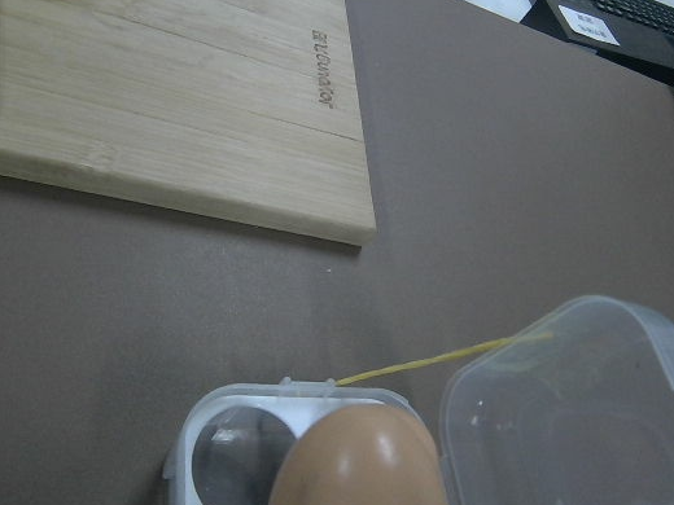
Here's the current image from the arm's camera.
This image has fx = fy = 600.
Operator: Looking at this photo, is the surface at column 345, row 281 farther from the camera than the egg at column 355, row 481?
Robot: yes
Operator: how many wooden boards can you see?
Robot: there's one wooden board.
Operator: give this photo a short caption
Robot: tabletop with kitchen items
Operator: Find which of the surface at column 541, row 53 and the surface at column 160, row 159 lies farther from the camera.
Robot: the surface at column 541, row 53
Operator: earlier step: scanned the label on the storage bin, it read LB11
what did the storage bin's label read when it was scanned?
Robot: the bin's label read LB11.
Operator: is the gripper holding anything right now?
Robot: no gripper fingers are visible, so i can't see it holding anything.
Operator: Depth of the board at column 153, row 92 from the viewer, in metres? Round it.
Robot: 0.30 meters
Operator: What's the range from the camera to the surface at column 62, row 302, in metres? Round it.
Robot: 0.24 meters
